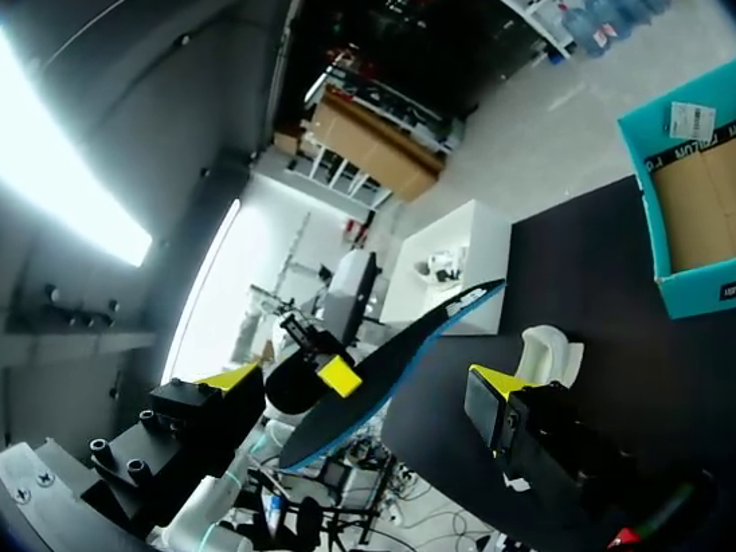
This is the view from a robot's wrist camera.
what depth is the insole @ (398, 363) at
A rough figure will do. I'd estimate 0.2 m.
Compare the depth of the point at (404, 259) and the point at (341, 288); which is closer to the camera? The point at (404, 259) is the nearer one.
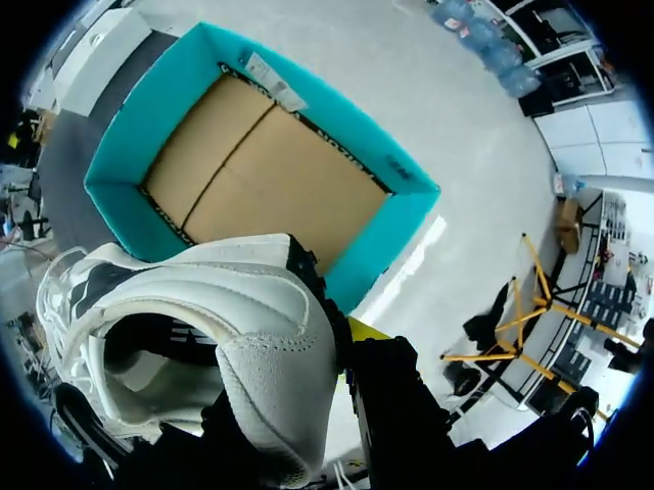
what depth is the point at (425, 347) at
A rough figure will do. I'd estimate 1.3 m.
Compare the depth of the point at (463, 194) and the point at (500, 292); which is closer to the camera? The point at (463, 194) is the nearer one.
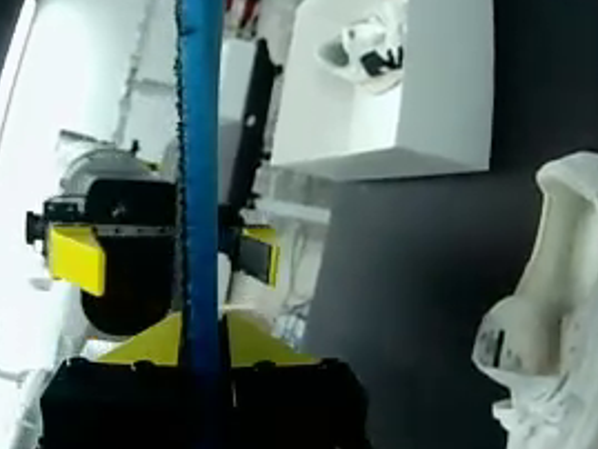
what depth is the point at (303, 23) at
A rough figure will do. I'd estimate 0.8 m.
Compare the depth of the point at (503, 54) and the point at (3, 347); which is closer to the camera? The point at (503, 54) is the nearer one.
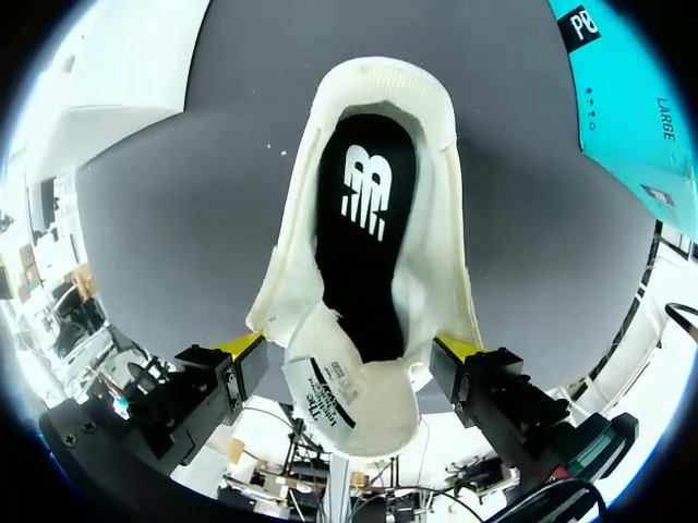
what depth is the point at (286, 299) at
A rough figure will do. I'd estimate 0.1 m.
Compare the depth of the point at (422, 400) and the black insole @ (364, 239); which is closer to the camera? The black insole @ (364, 239) is the nearer one.
